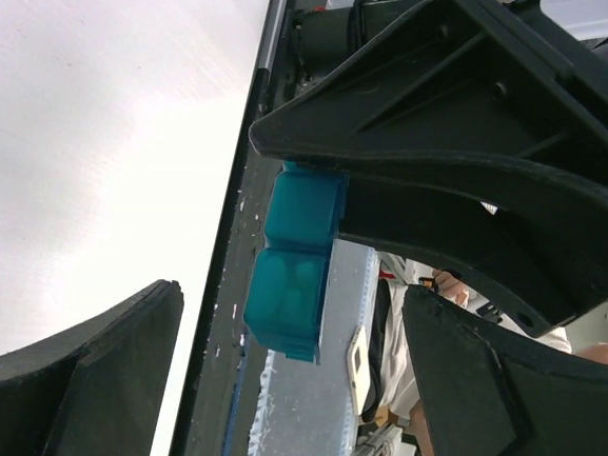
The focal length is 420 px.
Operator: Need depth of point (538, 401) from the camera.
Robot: 2.6 inches
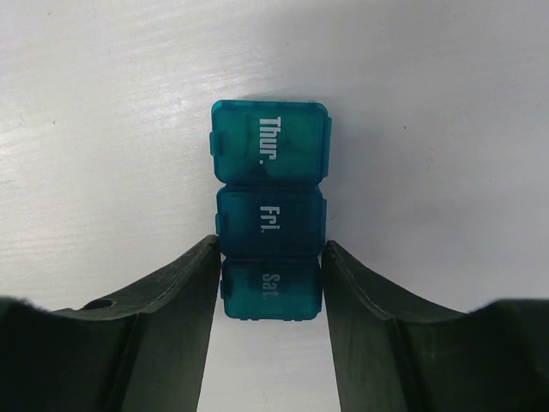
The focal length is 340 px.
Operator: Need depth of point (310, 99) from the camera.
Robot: 5.1 inches
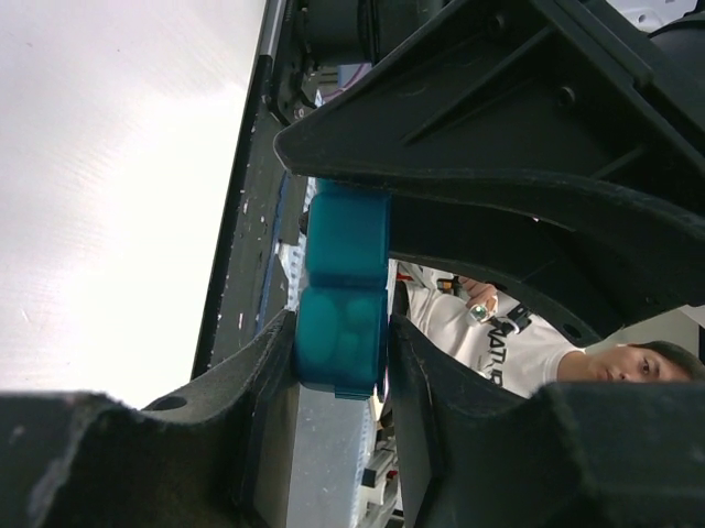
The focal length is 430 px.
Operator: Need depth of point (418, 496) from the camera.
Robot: 3.4 inches
